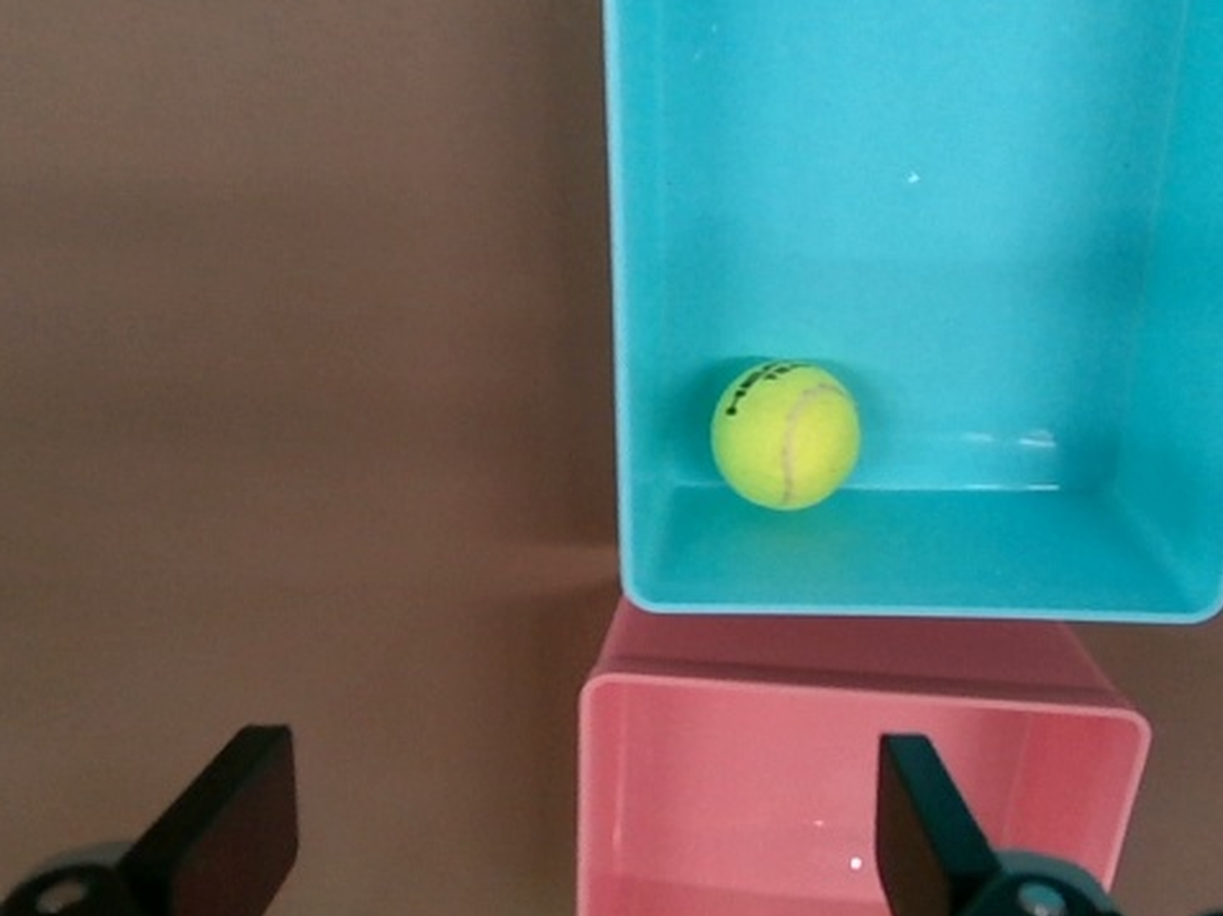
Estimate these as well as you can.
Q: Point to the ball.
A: x=788, y=434
